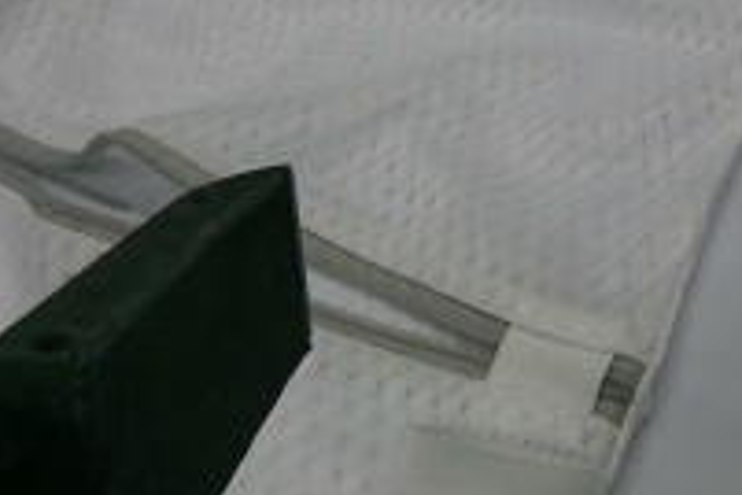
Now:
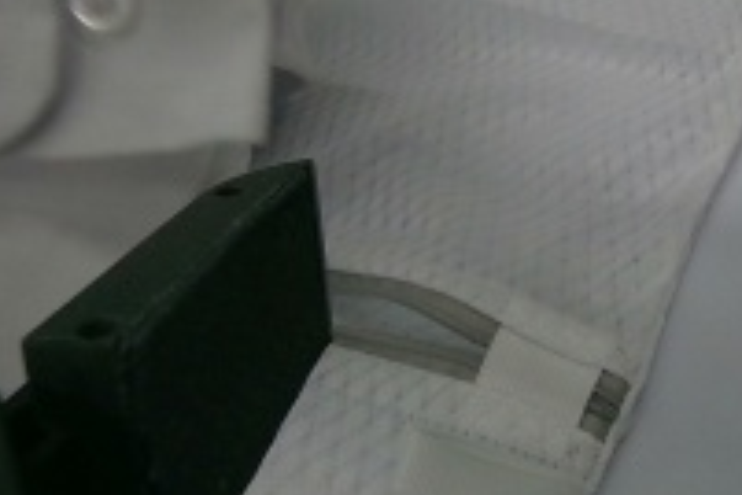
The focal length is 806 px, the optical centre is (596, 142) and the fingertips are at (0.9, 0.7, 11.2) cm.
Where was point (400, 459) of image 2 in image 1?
[409, 458]
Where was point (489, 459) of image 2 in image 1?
[501, 454]
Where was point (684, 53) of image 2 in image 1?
[703, 17]
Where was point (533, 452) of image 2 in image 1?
[547, 443]
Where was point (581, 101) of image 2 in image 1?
[594, 67]
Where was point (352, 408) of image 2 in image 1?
[355, 401]
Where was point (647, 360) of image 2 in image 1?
[664, 337]
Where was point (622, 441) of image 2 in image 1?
[641, 424]
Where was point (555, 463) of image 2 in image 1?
[570, 452]
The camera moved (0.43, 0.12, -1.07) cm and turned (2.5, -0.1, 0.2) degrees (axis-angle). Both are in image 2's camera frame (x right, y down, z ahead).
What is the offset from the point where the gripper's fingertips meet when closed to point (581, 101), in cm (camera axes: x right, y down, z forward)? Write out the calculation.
In image 1: (594, 67)
Lens distortion: small
Without the rotation = (594, 67) rotated by (-2.5, 0.1, -0.2) degrees = (595, 102)
Parallax in x = 595 − 581 = 14 px
Pixels from centre = 595 − 596 = -1 px
Depth = (focal length × move right − pixels from centre × move ahead) ÷ parallax = (806 × 0.43 − (-1) × (-1.07)) ÷ 14 = (346.58 − 1.07) ÷ 14 = 345.51 ÷ 14 = 24.7 cm
Right of the camera = (x − centre x) × depth ÷ focal length = (581 − 596) × 24.7 ÷ 806 = -0.5 cm
Down from the camera = (y − centre y) × depth ÷ focal length = (101 − 142) × 24.7 ÷ 806 = -1.3 cm
Offset = (right, down, depth) − fingertips = (-0.5, -1.3, 24.7) − (0.9, 0.7, 11.2) = (-1.4, -2.0, 13.5) cm
Would closing now pinch that exact spot? no
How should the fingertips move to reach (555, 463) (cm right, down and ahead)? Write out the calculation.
In image 1: (570, 452)
Lens distortion: small
Without the rotation = (570, 452) rotated by (-2.5, 0.1, -0.2) degrees = (572, 493)
Parallax in y = 493 − 463 = 30 px
Pixels from centre = 493 − 142 = 351 px
Depth = (focal length × move down − pixels from centre × move ahead) ÷ parallax = (806 × 0.12 − 351 × (-1.07)) ÷ 30 = (96.72 − (-375.57)) ÷ 30 = 472.29 ÷ 30 = 15.7 cm
Right of the camera = (x − centre x) × depth ÷ focal length = (555 − 596) × 15.7 ÷ 806 = -0.8 cm
Down from the camera = (y − centre y) × depth ÷ focal length = (463 − 142) × 15.7 ÷ 806 = 6.3 cm
Offset = (right, down, depth) − fingertips = (-0.8, 6.3, 15.7) − (0.9, 0.7, 11.2) = (-1.7, 5.6, 4.5) cm
Would closing now pinch that exact spot? no
